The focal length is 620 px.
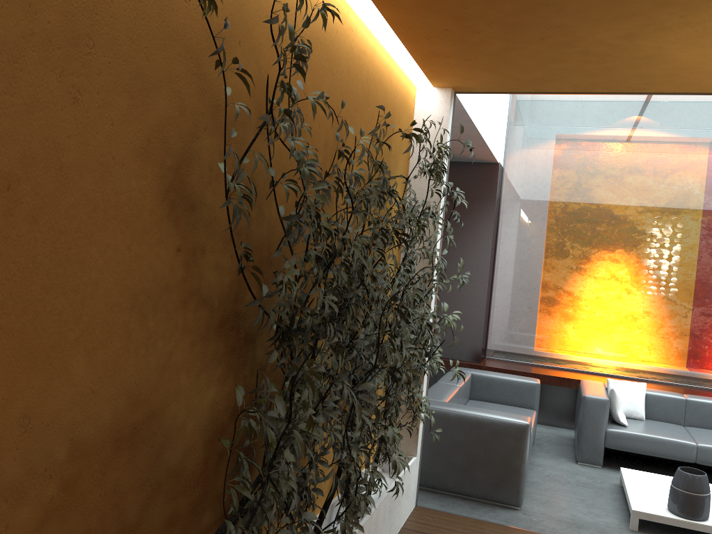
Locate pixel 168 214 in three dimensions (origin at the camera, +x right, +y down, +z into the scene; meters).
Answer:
(-0.55, -0.15, 1.81)

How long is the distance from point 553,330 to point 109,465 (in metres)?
6.65

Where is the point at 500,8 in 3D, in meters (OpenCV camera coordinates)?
(0.68, -1.21, 2.89)

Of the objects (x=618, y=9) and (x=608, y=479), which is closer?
(x=618, y=9)

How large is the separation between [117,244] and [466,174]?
20.4 feet

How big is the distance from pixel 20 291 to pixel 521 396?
5606mm

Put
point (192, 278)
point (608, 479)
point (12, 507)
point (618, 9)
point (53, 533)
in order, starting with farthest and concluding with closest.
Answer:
point (608, 479) → point (618, 9) → point (192, 278) → point (53, 533) → point (12, 507)

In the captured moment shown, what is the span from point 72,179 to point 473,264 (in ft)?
20.6

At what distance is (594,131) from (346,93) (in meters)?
5.27

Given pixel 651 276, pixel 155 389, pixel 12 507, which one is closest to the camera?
pixel 12 507

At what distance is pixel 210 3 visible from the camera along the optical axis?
1390mm

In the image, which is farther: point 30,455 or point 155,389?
point 155,389

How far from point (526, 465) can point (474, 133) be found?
296 cm

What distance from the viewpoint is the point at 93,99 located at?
149 cm

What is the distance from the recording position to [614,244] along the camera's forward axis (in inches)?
289

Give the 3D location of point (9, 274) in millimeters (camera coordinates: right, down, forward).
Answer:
(-737, 16, 1311)

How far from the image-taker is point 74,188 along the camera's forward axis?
1.46 m

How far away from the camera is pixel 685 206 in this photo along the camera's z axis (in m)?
7.09

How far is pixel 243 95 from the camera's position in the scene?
2147 millimetres

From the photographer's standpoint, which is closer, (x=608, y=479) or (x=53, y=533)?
(x=53, y=533)

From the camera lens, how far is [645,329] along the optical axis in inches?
284

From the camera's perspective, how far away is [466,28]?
10.4 ft

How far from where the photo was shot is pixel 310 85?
105 inches
